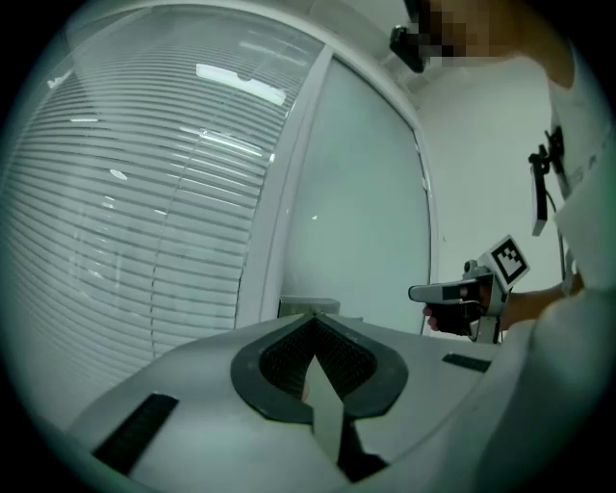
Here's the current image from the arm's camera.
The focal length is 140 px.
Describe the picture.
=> A fisheye view shows dark gripper jaws in front of a glass partition with blinds, with a person at the right holding a device that carries a square marker.
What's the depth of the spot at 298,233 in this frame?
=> 31.4 centimetres
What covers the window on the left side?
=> Horizontal blinds
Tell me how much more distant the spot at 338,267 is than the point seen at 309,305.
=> 6.0 centimetres
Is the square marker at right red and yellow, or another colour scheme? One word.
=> Black-and-white
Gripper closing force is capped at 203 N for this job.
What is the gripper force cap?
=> The gripper closing force is capped at 203 N.
